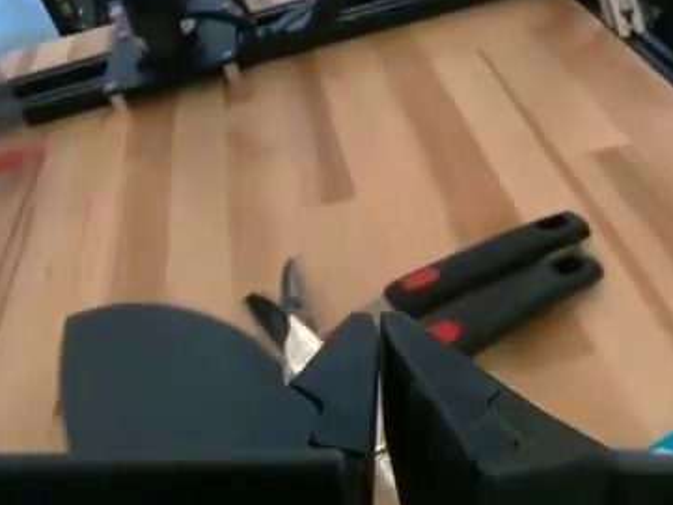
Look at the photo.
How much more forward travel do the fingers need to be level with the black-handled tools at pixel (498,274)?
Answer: ~7.5 in.
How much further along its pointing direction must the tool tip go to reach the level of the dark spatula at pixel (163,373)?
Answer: ~5.6 in.
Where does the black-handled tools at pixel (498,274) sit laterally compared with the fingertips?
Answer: 3.1 in right.
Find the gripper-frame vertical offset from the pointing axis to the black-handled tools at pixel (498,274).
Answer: 2.8 in down.
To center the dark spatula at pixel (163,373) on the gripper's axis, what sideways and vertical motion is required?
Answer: 3.3 in left and 3.9 in down.
